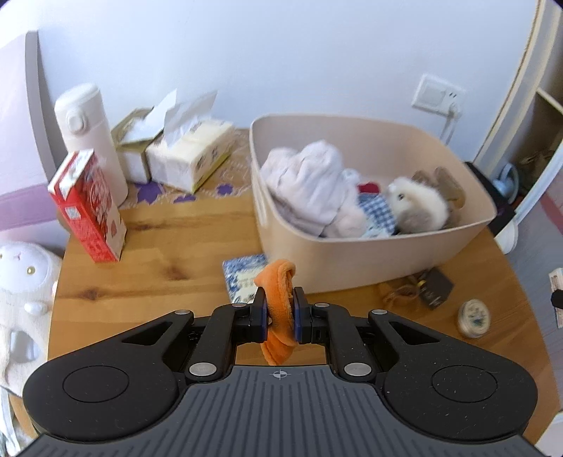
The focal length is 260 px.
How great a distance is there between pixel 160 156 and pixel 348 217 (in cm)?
25.6

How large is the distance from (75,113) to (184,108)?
150mm

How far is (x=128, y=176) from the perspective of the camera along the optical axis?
0.34 meters

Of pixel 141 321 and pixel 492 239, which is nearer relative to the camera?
pixel 141 321

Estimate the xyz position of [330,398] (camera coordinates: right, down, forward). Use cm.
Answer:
(1.1, 3.7, 5.1)

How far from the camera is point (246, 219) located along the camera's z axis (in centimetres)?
34.8

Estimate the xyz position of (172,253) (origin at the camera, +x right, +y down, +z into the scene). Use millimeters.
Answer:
(-136, 23, 297)

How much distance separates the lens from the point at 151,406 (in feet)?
0.14

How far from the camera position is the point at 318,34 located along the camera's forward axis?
37.3 centimetres

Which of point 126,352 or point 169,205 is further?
point 169,205

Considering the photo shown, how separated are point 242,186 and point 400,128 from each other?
0.881 feet

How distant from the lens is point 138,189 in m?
0.35

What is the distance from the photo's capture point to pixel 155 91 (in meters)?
0.40

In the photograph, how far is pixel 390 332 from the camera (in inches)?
3.05

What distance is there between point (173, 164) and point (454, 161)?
0.39m

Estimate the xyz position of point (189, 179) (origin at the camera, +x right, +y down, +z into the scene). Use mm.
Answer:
(-130, -75, 336)

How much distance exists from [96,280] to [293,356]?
24.7 cm

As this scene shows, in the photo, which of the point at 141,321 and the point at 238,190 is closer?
the point at 141,321

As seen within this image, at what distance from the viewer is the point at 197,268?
292 mm

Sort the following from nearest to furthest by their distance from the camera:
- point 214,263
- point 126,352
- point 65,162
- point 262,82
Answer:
point 126,352
point 65,162
point 214,263
point 262,82

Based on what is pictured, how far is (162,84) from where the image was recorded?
0.39 meters

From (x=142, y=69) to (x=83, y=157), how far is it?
289mm

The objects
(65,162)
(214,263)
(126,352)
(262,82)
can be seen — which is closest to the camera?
(126,352)
